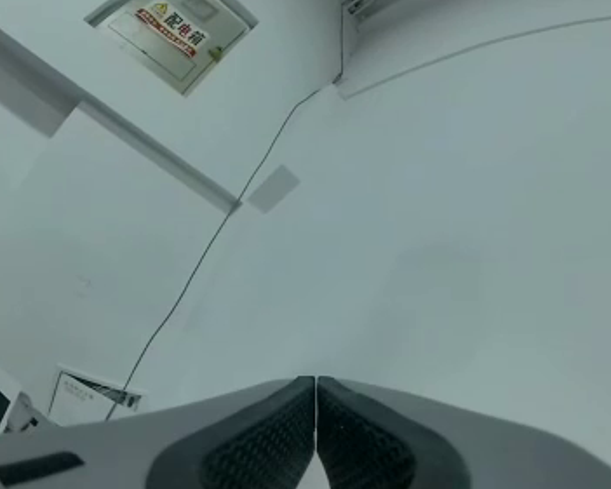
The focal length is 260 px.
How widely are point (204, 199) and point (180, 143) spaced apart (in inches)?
8.73

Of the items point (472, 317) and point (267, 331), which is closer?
point (472, 317)

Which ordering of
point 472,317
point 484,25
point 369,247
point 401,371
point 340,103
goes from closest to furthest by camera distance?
1. point 472,317
2. point 401,371
3. point 369,247
4. point 484,25
5. point 340,103

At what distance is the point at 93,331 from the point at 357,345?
82.9 centimetres

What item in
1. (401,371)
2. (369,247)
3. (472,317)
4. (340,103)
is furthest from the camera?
(340,103)

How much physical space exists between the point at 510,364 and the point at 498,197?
1.005 feet

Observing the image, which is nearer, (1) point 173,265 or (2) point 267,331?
(2) point 267,331

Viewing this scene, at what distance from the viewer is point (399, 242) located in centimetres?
55.0

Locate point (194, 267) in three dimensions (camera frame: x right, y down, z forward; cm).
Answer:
(-41.2, 8.3, 93.3)

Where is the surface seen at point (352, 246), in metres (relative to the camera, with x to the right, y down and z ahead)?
(0.116, 0.004, 0.642)

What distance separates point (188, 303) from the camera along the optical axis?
940 mm

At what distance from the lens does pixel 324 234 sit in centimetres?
74.0

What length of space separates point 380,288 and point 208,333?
674 millimetres

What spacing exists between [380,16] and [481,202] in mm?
1639

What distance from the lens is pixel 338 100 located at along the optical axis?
1.137 metres

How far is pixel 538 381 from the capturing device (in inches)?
10.31

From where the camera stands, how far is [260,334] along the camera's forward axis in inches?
27.93

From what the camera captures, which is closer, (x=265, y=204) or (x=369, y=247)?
(x=369, y=247)

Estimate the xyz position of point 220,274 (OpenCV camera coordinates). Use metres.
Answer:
(-0.342, 0.118, 1.028)

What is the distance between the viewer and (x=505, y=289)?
13.99 inches

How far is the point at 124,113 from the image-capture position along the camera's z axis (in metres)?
0.722

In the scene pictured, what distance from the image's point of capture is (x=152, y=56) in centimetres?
77.5

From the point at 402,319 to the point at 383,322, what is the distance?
0.040 metres
